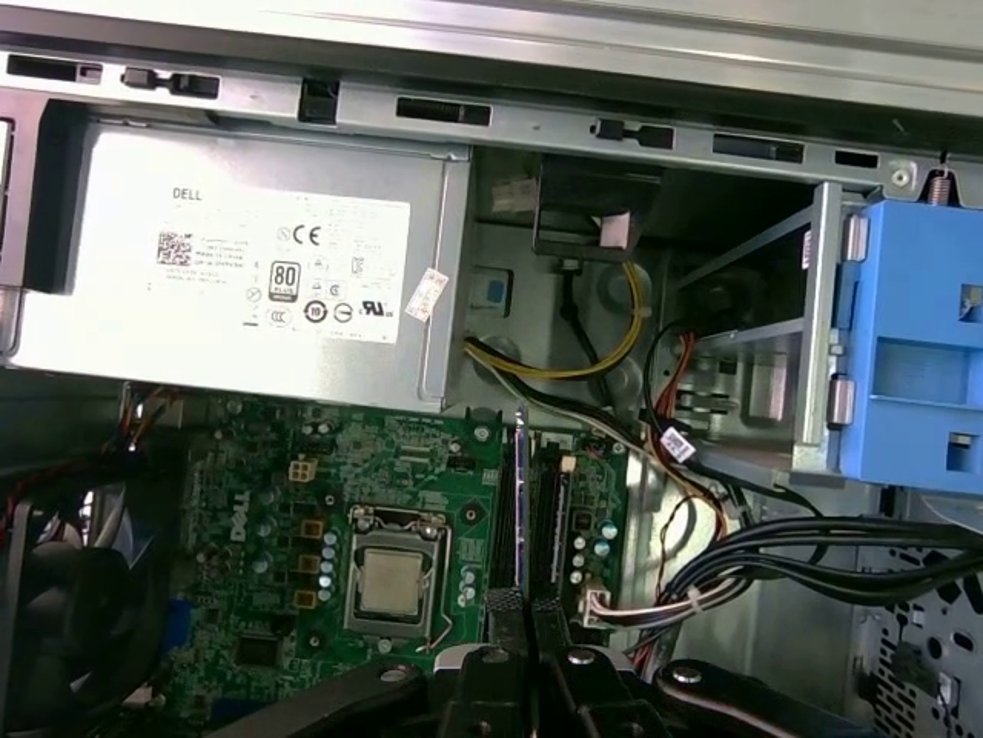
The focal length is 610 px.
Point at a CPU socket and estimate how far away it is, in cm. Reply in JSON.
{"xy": [401, 546], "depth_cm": 31.6}
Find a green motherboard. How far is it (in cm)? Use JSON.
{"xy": [343, 529], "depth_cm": 31.9}
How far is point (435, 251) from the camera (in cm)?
18.3
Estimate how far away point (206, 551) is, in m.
0.319
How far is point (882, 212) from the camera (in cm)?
17.3
